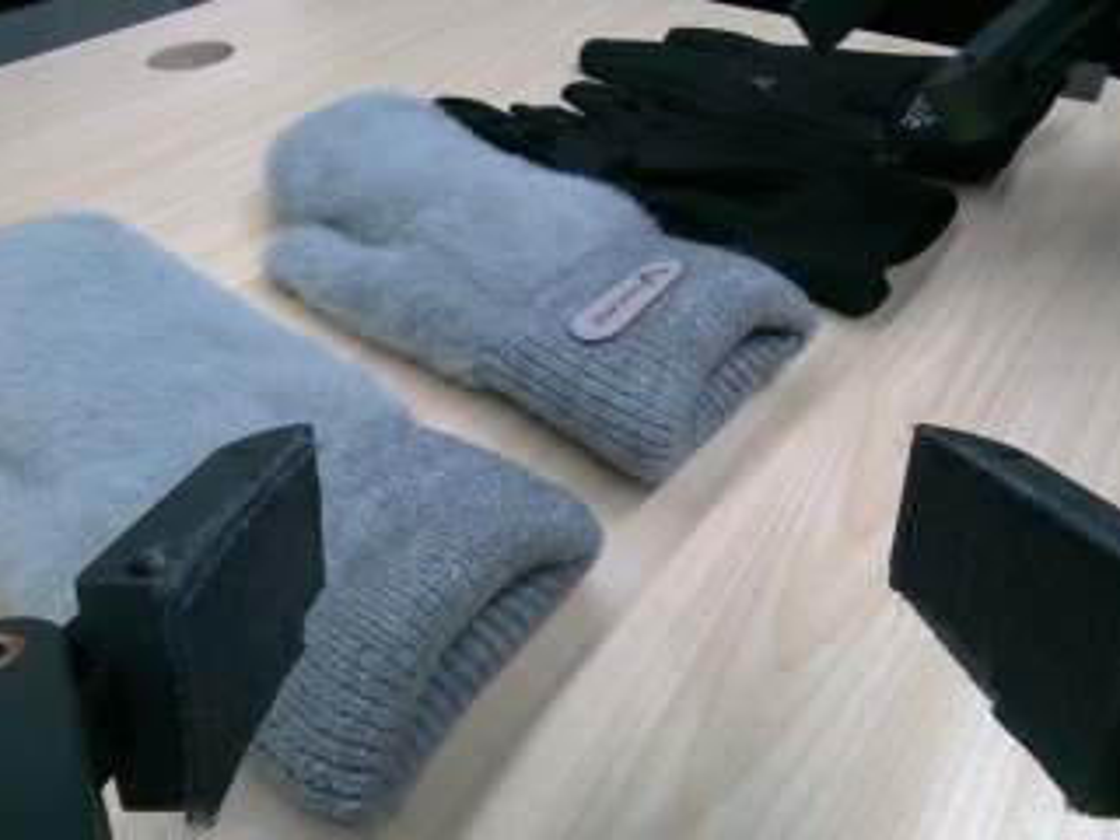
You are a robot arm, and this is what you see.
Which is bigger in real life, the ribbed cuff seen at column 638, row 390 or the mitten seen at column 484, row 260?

the mitten

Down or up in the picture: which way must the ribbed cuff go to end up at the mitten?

up

